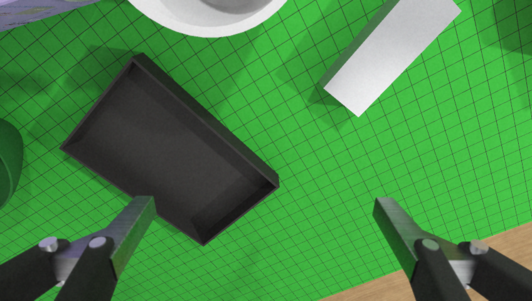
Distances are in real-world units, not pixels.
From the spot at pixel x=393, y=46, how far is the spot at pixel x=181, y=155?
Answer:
0.174 m
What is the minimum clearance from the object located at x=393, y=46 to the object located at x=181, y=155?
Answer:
0.076 m
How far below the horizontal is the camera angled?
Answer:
63°
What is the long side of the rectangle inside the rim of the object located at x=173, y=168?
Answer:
0.136 m
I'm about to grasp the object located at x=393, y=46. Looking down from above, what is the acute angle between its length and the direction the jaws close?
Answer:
53°
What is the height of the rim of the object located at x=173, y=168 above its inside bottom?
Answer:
0.017 m
